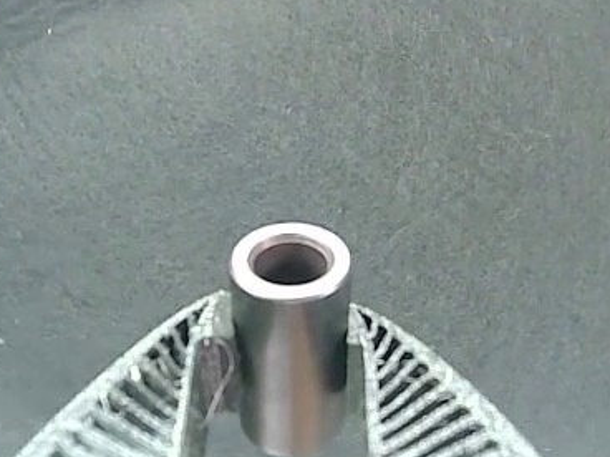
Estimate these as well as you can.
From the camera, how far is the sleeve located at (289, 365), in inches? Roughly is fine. 5 in
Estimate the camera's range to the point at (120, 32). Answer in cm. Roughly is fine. 31 cm
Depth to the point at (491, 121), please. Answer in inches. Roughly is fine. 14 in
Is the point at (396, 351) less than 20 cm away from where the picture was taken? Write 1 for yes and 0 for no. 1
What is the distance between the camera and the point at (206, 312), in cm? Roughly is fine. 13 cm
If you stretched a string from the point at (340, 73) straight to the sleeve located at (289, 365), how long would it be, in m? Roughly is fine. 0.23 m
